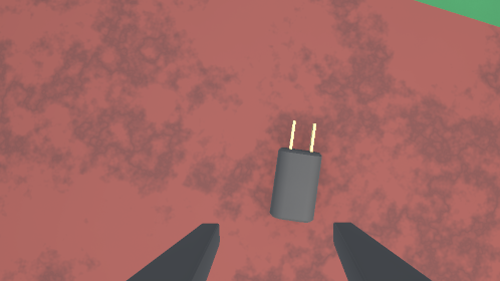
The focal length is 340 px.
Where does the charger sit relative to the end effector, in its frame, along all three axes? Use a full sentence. The gripper-frame move from the fingertips to the charger is 1.2 centimeters to the right, 1.2 centimeters up and 4.7 centimeters forward.
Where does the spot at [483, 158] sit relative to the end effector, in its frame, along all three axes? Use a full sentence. The gripper-frame move from the fingertips to the spot at [483, 158] is 13.4 centimeters to the right, 2.3 centimeters up and 6.5 centimeters forward.
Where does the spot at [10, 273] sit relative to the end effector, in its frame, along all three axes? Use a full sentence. The gripper-frame move from the fingertips to the spot at [10, 273] is 16.7 centimeters to the left, 4.8 centimeters down and 5.8 centimeters forward.
